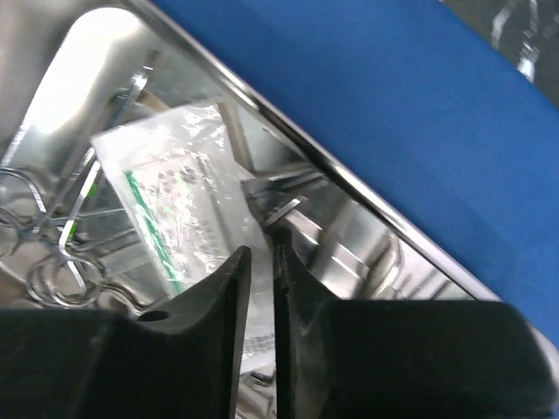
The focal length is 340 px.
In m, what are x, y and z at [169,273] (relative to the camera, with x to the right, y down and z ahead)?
(-0.048, 0.027, 0.150)

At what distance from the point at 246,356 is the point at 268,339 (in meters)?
0.014

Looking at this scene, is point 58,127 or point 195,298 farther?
point 58,127

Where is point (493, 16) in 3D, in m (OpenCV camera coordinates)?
(0.080, -0.074, 0.128)

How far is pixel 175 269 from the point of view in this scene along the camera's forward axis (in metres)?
0.149

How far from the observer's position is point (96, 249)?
0.160 metres

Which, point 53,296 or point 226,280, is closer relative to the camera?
point 226,280

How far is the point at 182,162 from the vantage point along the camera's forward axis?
140mm

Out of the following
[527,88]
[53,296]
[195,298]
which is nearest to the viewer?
[195,298]

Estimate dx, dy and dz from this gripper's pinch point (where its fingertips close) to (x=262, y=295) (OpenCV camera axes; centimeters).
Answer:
(0.0, 2.1, 1.0)

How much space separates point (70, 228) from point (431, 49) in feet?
0.560

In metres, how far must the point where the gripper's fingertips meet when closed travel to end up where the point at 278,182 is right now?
0.030

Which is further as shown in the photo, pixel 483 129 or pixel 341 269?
pixel 341 269

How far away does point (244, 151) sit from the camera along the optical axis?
14.5 cm

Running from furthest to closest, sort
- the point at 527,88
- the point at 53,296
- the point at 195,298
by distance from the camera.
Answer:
the point at 53,296 → the point at 527,88 → the point at 195,298

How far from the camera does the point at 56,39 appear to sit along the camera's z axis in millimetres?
133

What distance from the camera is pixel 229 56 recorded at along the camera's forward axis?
133 mm

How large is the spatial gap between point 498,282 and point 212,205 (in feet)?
0.435

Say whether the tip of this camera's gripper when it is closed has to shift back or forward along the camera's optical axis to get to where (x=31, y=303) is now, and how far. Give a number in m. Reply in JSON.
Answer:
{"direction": "forward", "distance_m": 0.020}

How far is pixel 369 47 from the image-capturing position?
5.08 inches

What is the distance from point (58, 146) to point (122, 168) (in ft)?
0.116

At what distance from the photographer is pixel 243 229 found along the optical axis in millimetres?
149

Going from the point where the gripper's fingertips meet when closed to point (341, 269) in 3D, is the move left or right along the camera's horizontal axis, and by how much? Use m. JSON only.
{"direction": "right", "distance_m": 0.036}

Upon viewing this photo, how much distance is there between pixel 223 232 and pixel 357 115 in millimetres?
73

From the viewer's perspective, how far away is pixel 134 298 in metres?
0.168

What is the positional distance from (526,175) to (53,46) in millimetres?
198

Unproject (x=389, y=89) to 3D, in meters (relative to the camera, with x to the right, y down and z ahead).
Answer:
(0.042, -0.048, 0.133)
